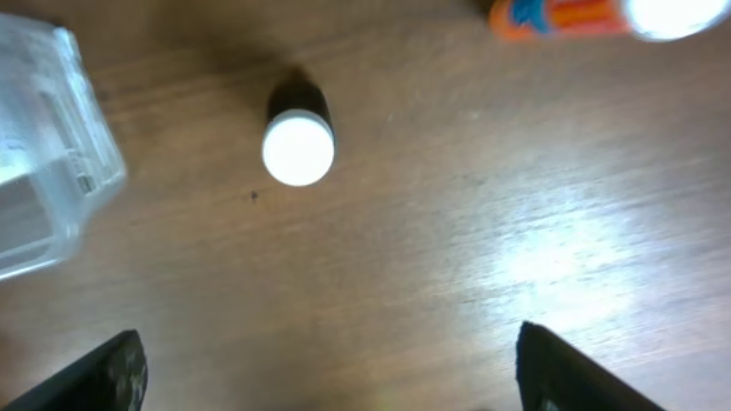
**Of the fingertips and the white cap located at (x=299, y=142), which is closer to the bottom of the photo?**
The fingertips are closer to the bottom edge than the white cap located at (x=299, y=142).

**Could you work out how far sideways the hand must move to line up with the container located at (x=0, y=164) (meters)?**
Close to 0.147 meters left.

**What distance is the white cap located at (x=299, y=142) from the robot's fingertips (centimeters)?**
Something like 10.5 centimeters.

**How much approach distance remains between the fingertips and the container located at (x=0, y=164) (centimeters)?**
Estimated 12.1 centimeters.

